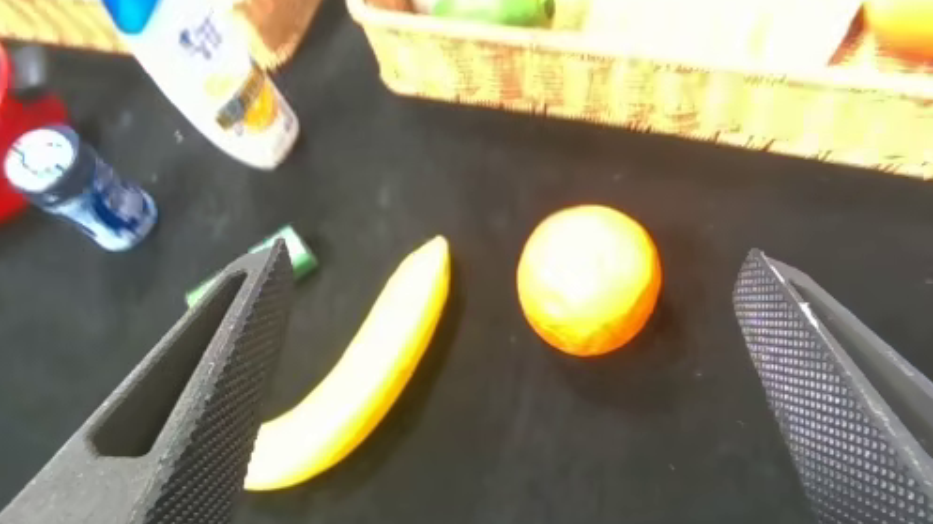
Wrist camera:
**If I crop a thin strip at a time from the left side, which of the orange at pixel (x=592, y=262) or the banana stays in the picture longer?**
the orange

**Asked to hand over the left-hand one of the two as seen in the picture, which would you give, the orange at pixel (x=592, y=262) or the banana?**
the banana

